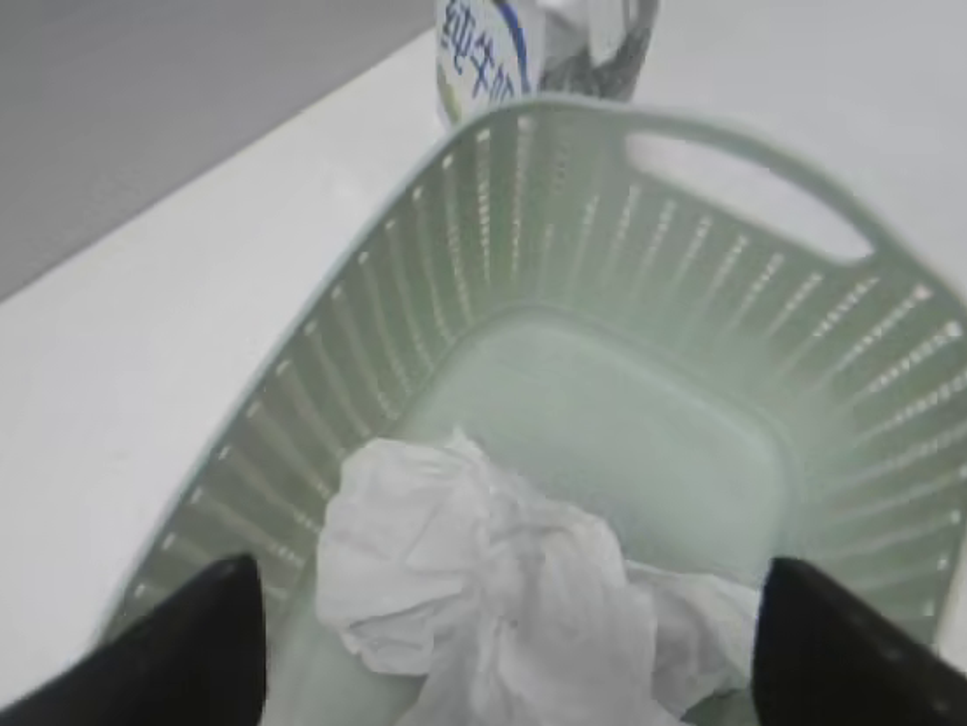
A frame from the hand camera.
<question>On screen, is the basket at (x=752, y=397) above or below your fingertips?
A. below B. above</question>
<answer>B</answer>
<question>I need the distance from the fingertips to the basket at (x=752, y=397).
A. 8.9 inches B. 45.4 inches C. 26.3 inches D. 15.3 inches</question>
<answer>A</answer>
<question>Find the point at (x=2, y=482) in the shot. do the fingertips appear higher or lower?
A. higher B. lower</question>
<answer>B</answer>
